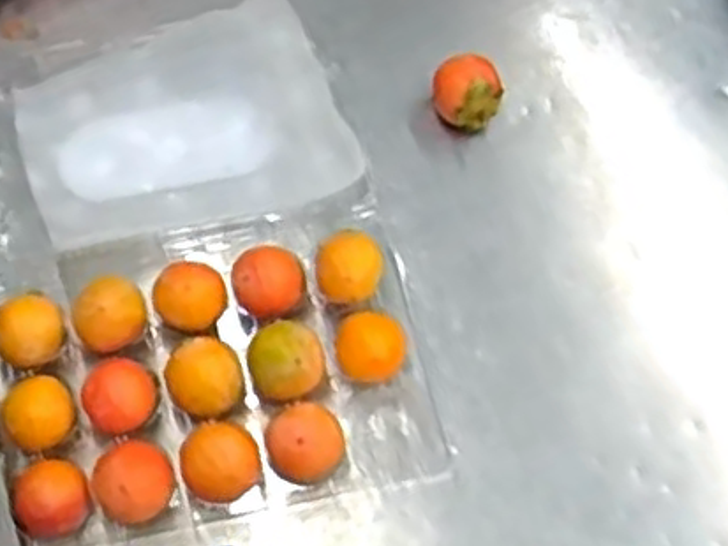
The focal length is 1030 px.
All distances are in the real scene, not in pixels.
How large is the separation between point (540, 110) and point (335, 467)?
0.26 metres

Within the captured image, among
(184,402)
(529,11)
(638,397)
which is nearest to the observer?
(184,402)

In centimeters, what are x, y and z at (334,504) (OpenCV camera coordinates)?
(-1.6, 12.2, 54.8)

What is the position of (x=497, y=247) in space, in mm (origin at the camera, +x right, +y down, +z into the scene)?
(77, -15, 609)

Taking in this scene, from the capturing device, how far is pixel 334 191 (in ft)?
1.94

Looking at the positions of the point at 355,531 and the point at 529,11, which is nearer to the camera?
the point at 355,531

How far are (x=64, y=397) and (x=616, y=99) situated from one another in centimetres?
36.9

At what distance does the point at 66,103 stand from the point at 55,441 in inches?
8.64

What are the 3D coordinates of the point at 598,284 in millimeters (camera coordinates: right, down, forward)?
(132, 6, 601)

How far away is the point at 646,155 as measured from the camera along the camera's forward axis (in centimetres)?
62.6

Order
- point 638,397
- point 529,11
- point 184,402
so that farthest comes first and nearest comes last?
point 529,11 → point 638,397 → point 184,402

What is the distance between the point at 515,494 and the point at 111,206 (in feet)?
0.91

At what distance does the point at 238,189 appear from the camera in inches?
23.74

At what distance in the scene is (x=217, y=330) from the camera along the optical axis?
0.55 meters

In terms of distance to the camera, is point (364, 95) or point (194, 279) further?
point (364, 95)

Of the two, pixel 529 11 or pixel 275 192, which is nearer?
pixel 275 192

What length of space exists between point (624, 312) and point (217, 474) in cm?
24.7

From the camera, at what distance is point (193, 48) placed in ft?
2.05

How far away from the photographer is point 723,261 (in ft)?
1.99

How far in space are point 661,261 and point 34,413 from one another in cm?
35.7

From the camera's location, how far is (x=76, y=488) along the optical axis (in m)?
0.51

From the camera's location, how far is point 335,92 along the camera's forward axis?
0.62 meters

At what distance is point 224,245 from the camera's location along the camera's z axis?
0.58 m
